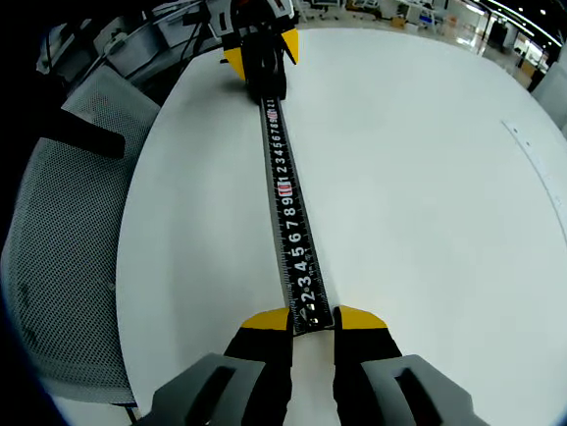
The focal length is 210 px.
(1) Does the tape measure at (297, 259) fit in 3.6 centimeters of space side to side?
Solution: Yes
